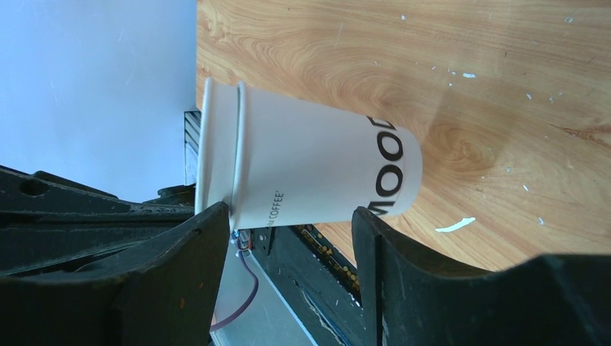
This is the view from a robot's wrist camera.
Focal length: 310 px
Prompt: Could you tell me the width of the white cup (centimetres)? Just the number.
Response: 6.8

Prompt: Range to the white cup (centimetres)? Just the number.
Response: 15.5

